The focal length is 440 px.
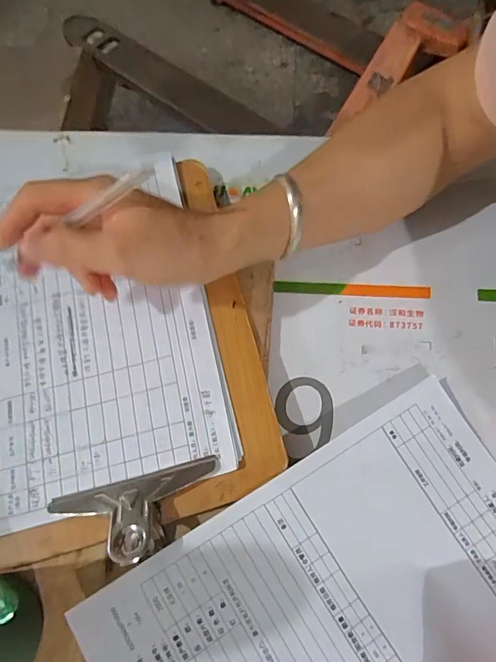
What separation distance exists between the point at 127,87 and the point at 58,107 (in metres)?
0.367

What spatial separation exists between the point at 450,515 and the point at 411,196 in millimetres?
232

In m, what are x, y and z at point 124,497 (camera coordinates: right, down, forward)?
(-0.080, 0.115, 0.291)

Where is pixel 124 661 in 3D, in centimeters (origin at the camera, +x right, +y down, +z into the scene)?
(-7.4, 20.4, 25.0)

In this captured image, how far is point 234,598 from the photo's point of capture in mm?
263

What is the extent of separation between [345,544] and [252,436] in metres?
0.097

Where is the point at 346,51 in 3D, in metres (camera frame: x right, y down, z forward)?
(0.387, -0.985, 1.745)

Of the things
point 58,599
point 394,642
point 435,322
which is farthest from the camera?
point 435,322

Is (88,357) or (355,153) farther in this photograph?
(88,357)

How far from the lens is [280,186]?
0.322 metres

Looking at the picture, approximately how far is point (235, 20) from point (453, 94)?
77.41 inches

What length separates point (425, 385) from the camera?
30.6 cm

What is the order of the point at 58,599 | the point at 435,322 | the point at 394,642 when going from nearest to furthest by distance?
1. the point at 394,642
2. the point at 58,599
3. the point at 435,322

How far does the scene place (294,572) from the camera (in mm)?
268

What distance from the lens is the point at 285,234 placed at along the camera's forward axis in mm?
317

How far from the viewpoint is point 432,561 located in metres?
0.266

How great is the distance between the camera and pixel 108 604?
264 millimetres

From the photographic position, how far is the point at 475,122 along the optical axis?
29.1 cm

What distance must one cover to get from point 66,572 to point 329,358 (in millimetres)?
244

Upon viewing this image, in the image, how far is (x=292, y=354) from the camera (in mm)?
353

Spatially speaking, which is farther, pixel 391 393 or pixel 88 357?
pixel 88 357

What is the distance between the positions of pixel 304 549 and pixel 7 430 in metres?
0.236

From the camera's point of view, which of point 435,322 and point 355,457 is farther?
point 435,322
